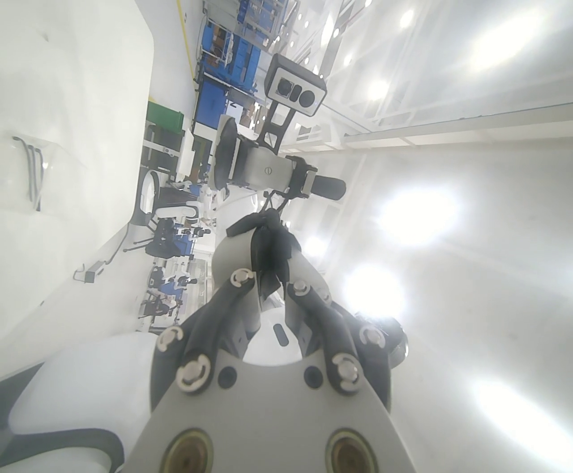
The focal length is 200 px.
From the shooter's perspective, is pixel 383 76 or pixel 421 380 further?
pixel 383 76

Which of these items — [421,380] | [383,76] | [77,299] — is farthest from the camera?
[383,76]

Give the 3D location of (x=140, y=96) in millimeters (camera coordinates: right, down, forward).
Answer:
(-403, -413, 597)

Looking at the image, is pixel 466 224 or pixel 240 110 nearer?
pixel 466 224

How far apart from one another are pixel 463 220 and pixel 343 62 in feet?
23.263

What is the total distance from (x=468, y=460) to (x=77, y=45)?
8.524 meters

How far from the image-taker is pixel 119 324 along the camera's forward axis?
12.434 ft

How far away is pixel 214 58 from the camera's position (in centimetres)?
557.0

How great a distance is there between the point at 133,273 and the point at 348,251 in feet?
21.827

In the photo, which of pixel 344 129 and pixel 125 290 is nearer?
pixel 125 290

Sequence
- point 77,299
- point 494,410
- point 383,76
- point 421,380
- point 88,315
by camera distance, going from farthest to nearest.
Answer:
point 383,76 → point 421,380 → point 494,410 → point 88,315 → point 77,299

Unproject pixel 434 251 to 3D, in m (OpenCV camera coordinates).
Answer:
(4.470, 0.467, 5.603)

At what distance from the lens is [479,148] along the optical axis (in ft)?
16.074

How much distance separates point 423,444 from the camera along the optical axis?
18.013 feet

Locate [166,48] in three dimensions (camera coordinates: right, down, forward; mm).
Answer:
(-1642, -2796, 3001)

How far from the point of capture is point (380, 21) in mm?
6743

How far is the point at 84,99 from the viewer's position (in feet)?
1.193

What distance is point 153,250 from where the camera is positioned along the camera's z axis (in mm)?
3713

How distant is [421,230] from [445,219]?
630 mm

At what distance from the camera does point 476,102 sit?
4.749 meters

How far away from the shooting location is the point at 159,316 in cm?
613.2

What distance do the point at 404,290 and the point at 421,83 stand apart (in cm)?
620.8

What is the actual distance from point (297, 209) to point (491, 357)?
7198 millimetres
